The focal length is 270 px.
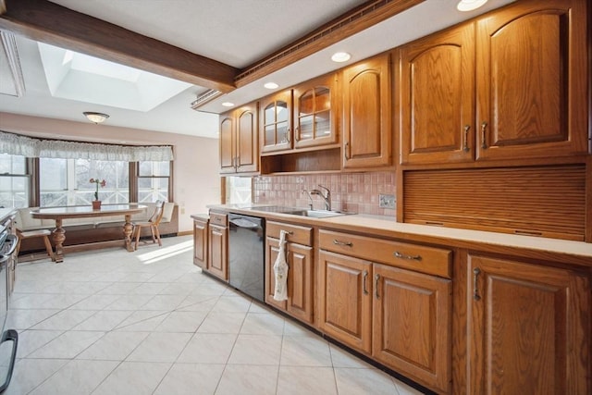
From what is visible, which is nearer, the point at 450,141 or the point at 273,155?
the point at 450,141

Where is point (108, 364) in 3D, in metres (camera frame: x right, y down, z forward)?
(-1.22, 1.09, 1.77)

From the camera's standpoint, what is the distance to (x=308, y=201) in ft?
9.89

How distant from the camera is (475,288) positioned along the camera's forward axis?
1300 mm

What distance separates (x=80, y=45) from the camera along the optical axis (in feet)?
6.18

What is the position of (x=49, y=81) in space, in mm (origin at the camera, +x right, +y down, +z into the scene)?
(-2744, -1287, 3031)

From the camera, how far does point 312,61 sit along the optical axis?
84.4 inches

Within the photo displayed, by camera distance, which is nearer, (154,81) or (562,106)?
(562,106)

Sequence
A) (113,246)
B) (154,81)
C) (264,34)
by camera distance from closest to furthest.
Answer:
(264,34) < (154,81) < (113,246)

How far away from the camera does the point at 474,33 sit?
1.53 m

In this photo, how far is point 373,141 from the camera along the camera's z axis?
2012mm

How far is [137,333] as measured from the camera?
216 centimetres

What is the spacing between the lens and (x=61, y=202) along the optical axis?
5.25 m

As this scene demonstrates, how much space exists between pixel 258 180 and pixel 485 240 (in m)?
2.84

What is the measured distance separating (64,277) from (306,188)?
3255 mm

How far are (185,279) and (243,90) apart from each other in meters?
2.36

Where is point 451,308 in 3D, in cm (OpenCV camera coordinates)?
(79, 57, 139)

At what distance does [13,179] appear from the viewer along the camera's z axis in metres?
4.63

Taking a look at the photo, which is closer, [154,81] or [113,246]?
[154,81]

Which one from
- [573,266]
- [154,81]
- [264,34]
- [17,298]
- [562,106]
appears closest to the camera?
[573,266]

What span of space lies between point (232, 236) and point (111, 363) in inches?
55.4

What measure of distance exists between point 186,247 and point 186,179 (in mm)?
1791

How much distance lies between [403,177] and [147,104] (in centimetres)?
374
